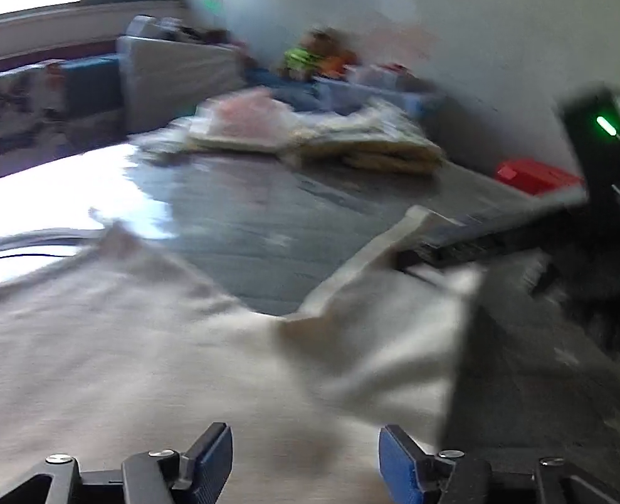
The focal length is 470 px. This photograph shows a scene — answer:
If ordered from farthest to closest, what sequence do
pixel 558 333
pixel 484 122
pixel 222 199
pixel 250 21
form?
pixel 250 21
pixel 484 122
pixel 222 199
pixel 558 333

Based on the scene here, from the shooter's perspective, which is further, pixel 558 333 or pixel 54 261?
pixel 54 261

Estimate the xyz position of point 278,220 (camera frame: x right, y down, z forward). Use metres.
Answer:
(-0.028, -0.029, 0.423)

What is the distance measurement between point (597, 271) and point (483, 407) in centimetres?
10.2

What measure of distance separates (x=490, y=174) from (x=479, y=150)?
0.348 ft

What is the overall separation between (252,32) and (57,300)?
2.438 m

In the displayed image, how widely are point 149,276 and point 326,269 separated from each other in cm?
13.1

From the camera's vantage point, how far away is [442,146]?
185.2 centimetres

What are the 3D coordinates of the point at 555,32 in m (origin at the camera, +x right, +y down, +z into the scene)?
(0.856, -0.815, 1.364)

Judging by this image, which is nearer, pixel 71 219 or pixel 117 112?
pixel 71 219

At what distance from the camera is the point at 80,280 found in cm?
31.7

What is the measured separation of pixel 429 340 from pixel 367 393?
6.3cm

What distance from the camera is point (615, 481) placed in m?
0.184

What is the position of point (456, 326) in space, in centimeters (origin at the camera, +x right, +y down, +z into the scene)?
(9.1, 4.5, 27.7)

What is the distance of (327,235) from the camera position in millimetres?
401

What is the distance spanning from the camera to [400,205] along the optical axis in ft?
1.576

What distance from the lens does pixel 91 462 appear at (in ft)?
0.582

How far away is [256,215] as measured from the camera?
1.413 feet

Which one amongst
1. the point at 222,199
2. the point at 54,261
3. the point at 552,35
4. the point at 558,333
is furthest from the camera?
the point at 552,35

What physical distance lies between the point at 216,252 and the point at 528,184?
124.7cm

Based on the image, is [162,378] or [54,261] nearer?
[162,378]

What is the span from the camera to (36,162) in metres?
1.552

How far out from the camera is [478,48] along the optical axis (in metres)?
1.598
